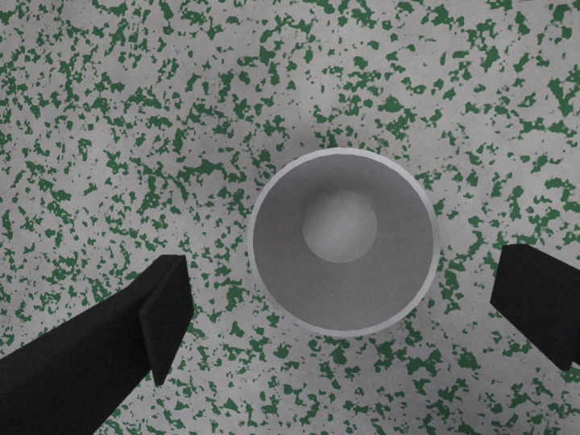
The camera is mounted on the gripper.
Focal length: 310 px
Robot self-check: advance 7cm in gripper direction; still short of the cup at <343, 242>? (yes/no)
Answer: Yes
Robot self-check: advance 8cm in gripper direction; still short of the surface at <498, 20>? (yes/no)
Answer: Yes
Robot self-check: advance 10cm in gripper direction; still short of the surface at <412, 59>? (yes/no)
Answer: Yes
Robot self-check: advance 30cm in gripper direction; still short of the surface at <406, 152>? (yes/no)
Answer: No
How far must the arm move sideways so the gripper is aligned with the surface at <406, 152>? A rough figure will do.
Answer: 3in to the right
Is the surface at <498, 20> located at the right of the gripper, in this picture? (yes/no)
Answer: Yes
